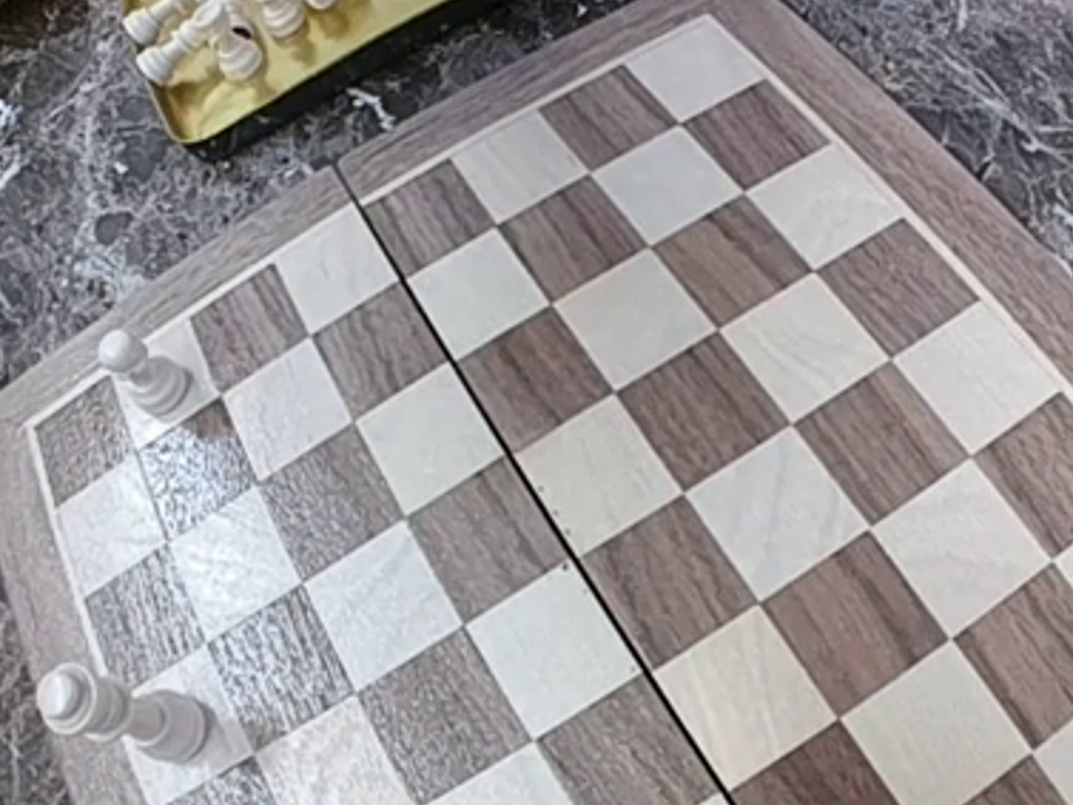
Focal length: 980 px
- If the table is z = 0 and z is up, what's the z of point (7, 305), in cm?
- Its height is 0 cm.
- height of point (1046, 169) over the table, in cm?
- It's 0 cm up.
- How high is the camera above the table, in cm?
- It's 23 cm up.
